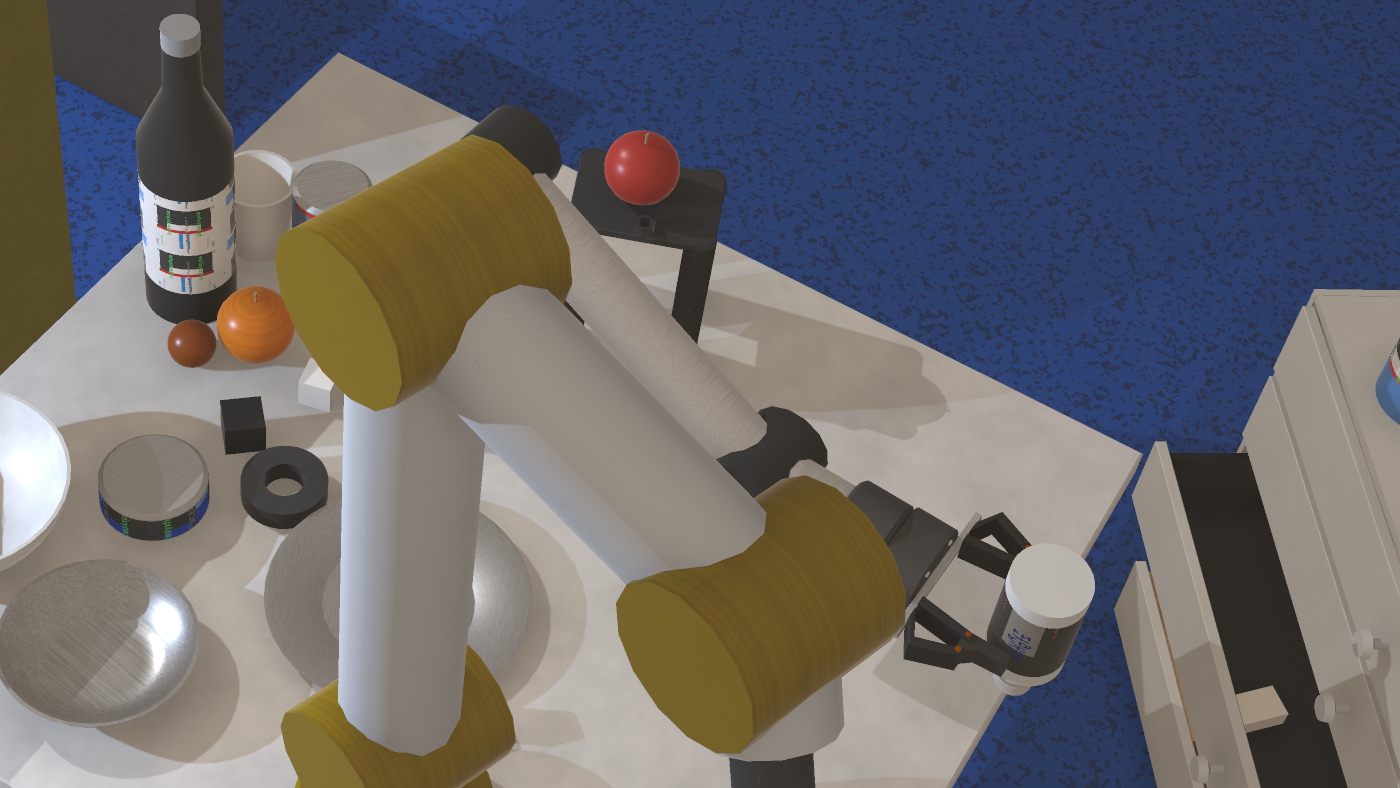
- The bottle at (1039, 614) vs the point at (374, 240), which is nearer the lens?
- Out of the bottle at (1039, 614) and the point at (374, 240), closest to the camera is the point at (374, 240).
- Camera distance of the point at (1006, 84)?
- The estimated depth of the point at (1006, 84) from the camera is 3.36 metres.
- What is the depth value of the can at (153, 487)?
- The estimated depth of the can at (153, 487) from the camera is 1.92 metres.
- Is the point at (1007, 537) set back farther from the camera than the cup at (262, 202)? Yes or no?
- no
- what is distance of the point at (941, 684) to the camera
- Measured from the camera, the point at (941, 684) is 1.94 metres away.
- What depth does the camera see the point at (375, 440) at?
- The distance from the camera to the point at (375, 440) is 1.40 metres.
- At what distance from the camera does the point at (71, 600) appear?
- From where the picture was taken, the point at (71, 600) is about 1.87 metres away.
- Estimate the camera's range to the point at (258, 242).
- The camera is separated from the point at (258, 242) by 2.10 metres.
